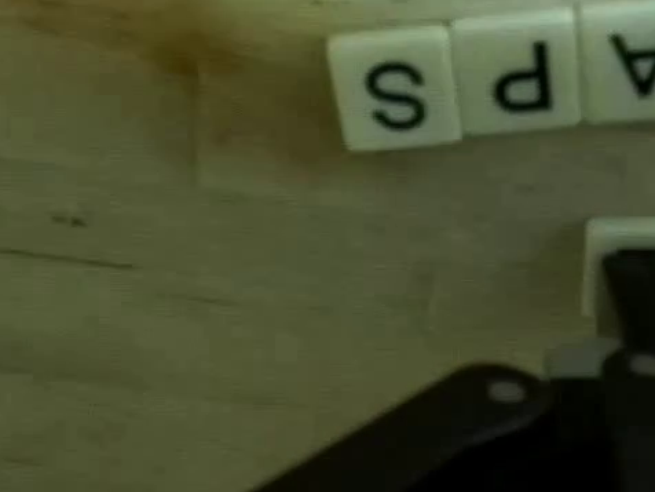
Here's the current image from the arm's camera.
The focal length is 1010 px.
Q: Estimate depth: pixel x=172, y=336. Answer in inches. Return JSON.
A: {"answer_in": 7.5}
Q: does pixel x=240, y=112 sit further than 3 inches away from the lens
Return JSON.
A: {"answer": true}
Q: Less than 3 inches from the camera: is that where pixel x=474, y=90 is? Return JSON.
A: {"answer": false}
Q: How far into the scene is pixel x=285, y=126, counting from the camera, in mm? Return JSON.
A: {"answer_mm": 164}
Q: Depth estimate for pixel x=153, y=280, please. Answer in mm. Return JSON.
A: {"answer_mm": 185}
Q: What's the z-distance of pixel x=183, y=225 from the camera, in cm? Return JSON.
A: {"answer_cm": 17.8}
